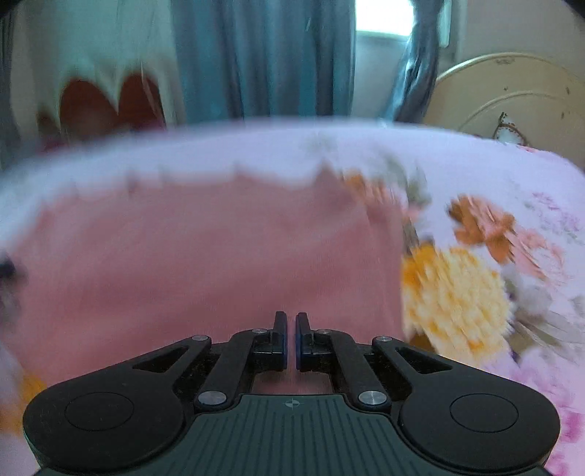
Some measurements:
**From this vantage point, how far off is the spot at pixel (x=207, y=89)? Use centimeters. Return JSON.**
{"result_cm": 108.6}

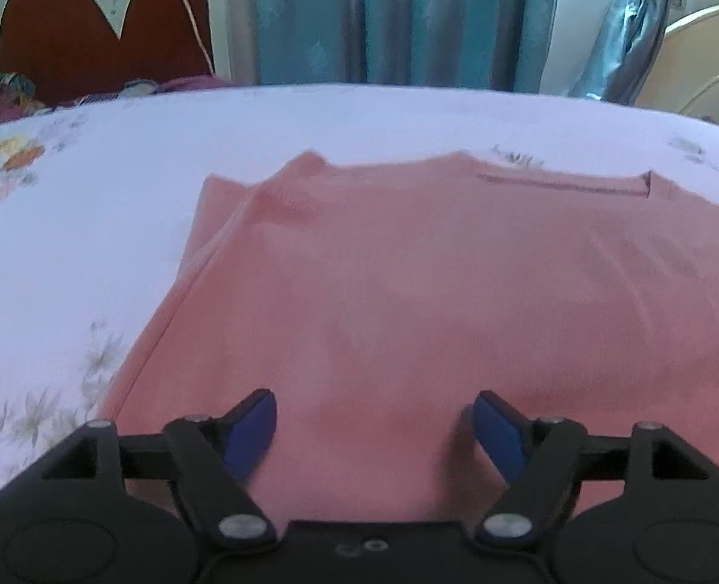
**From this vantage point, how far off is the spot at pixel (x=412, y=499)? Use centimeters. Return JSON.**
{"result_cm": 14.5}

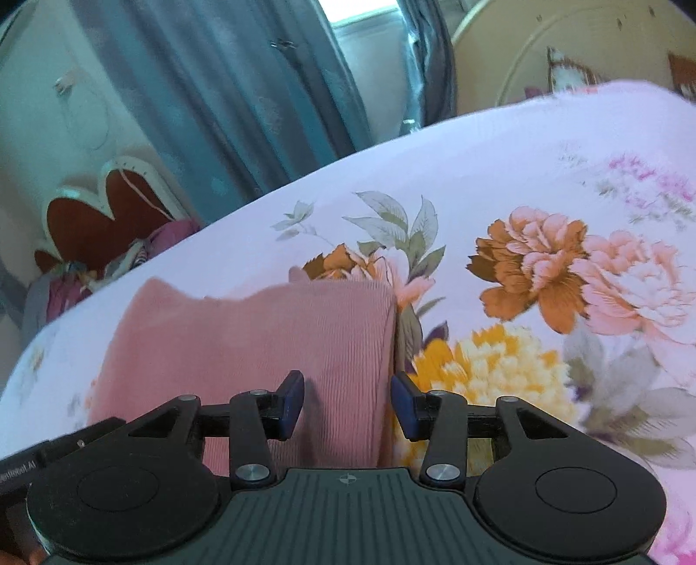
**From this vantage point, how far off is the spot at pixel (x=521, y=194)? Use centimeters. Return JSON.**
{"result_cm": 24.2}

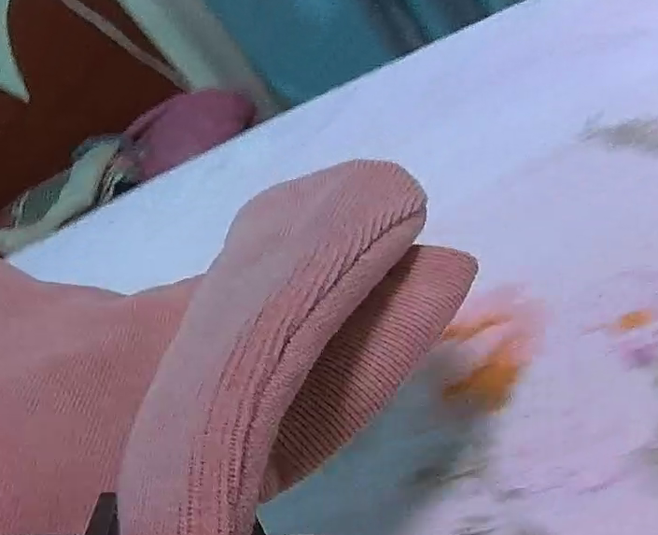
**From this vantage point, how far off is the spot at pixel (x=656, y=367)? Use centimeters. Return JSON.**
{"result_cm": 21.9}

